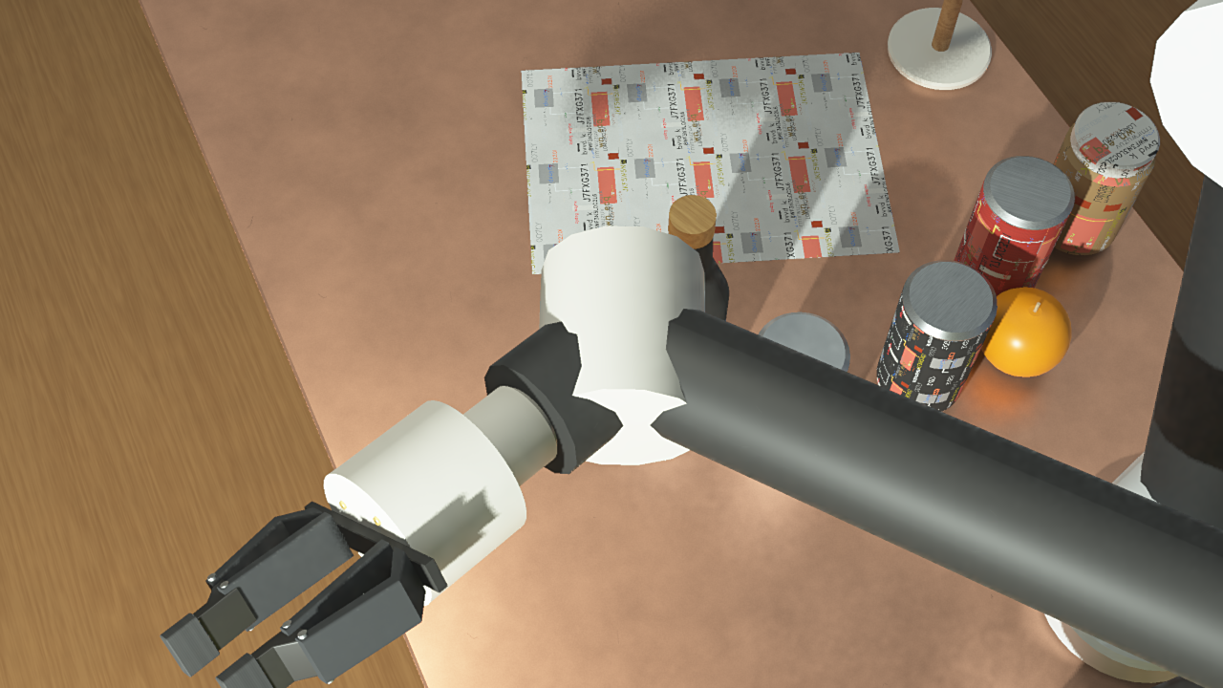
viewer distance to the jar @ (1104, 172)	3.6 feet.
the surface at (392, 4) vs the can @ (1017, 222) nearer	The can @ (1017, 222).
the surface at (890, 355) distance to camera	3.5 feet.
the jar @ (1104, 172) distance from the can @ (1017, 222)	0.3 feet.
